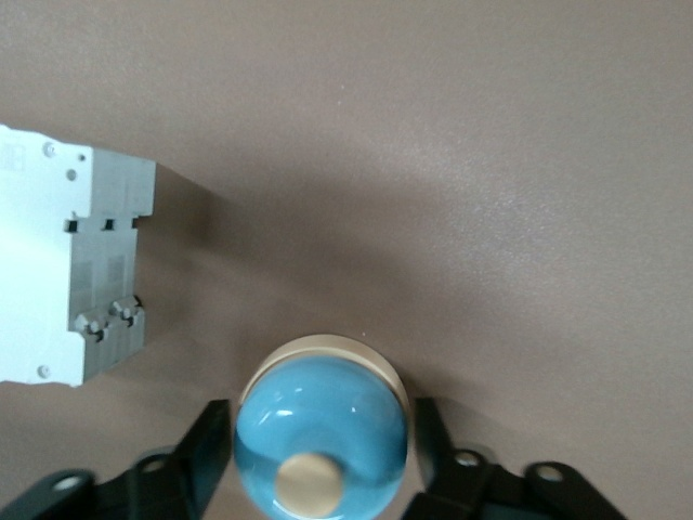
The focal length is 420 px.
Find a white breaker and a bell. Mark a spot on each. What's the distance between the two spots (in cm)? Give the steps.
White breaker: at (65, 271), depth ~ 12.4 cm
Bell: at (323, 428), depth ~ 12.3 cm
Offset across the image ~ 9.0 cm
Depth offset = 12.4 - 12.3 = 0.1 cm
Total distance = sqrt(offset across the image**2 + depth offset**2) = sqrt(9.0**2 + 0.1**2) = 9.0 cm
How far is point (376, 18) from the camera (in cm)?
14.1
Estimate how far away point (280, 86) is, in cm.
14.6
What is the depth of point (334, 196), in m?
0.15
